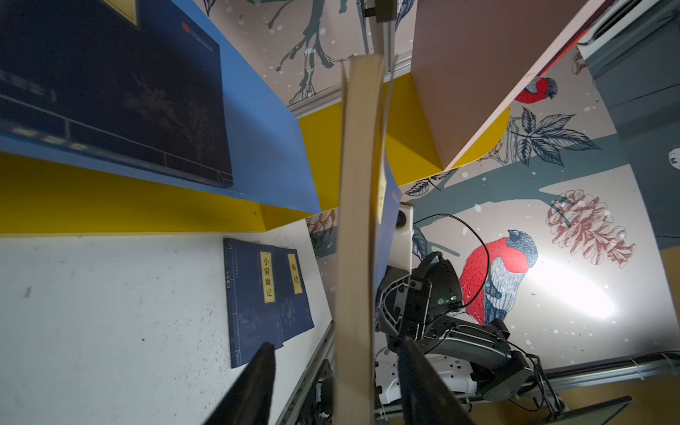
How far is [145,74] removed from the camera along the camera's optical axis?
0.146 m

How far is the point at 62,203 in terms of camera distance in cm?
21.2

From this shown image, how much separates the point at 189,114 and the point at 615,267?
1045mm

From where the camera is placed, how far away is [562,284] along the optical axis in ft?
2.407

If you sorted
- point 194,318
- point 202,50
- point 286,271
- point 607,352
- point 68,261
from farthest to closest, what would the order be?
point 607,352
point 286,271
point 194,318
point 68,261
point 202,50

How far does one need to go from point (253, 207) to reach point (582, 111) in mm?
936

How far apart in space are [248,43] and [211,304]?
560 mm

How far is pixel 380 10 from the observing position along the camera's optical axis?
16.19 inches

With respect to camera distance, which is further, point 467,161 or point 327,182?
point 327,182

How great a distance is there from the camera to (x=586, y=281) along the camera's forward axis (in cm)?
72.0

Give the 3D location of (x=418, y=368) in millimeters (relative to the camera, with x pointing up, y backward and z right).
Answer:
(-45, -77, 24)

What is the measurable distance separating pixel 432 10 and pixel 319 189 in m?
0.329

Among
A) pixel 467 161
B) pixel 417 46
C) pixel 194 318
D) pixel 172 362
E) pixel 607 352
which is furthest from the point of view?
pixel 607 352

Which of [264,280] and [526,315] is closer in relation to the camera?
[264,280]

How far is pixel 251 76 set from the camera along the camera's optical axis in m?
0.349

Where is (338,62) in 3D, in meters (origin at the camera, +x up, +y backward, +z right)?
(0.434, -0.763, -0.006)

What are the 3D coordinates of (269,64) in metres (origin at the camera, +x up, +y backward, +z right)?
(0.382, -0.677, -0.196)

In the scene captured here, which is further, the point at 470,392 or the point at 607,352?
the point at 607,352

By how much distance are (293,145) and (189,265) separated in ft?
0.830

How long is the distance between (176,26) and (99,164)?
0.108 m

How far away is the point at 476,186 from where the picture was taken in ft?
2.548

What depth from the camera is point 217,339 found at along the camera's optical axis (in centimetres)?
35.1

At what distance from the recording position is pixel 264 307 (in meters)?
0.463
